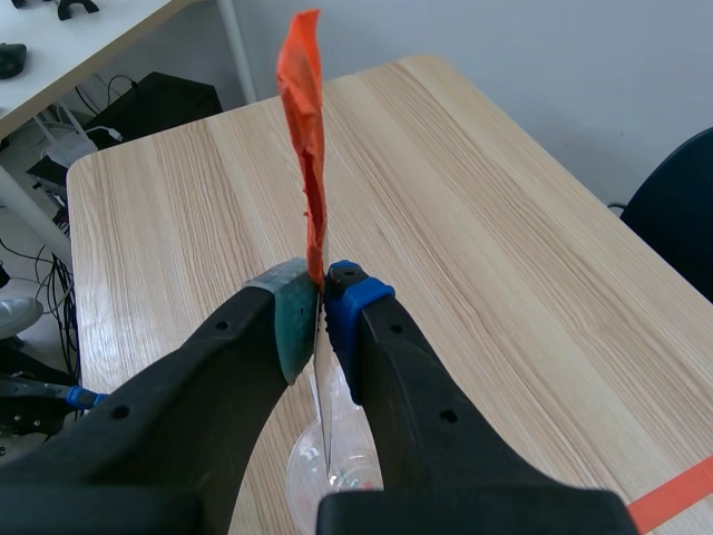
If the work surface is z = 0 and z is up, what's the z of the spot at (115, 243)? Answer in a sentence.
Its height is 0 millimeters.
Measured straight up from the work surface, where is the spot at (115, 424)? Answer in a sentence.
Its height is 338 millimeters.
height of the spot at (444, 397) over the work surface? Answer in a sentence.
Its height is 330 millimeters.
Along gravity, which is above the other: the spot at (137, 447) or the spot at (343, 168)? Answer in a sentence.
The spot at (137, 447) is higher.
